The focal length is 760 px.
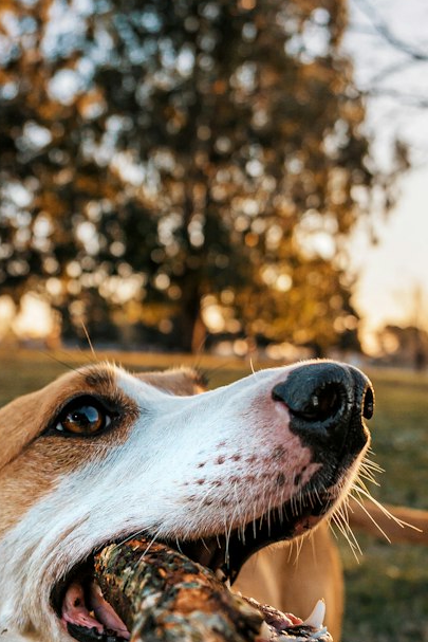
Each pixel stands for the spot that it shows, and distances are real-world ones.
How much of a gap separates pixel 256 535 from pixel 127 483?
332mm

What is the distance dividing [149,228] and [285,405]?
2667cm

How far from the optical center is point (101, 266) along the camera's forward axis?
95.5 feet

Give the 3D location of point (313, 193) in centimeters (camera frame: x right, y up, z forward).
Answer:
(345, 421, 2699)

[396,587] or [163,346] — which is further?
[163,346]

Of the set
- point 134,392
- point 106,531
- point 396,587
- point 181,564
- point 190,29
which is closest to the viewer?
point 181,564

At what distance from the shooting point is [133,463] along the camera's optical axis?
183cm

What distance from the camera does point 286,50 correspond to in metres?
25.4

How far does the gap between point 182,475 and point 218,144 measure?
89.5 feet

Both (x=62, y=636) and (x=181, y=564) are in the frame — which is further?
(x=62, y=636)

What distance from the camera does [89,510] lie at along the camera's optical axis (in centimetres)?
169

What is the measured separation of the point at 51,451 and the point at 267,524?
74 centimetres

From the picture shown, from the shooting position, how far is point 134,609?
1042 mm

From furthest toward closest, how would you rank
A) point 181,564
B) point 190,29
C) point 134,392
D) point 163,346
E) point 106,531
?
1. point 163,346
2. point 190,29
3. point 134,392
4. point 106,531
5. point 181,564

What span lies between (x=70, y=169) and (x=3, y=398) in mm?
19612

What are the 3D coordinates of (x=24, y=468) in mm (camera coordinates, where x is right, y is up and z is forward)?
(-506, -402, 2046)

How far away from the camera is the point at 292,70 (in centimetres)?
1951

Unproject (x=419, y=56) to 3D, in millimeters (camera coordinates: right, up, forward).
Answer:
(3753, 4679, 14562)

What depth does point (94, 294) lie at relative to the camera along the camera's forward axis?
97.1 feet

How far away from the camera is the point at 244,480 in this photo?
58.3 inches

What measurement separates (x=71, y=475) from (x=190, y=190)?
26.5m

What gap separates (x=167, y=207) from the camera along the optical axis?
94.9 feet

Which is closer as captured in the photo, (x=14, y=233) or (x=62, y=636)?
(x=62, y=636)
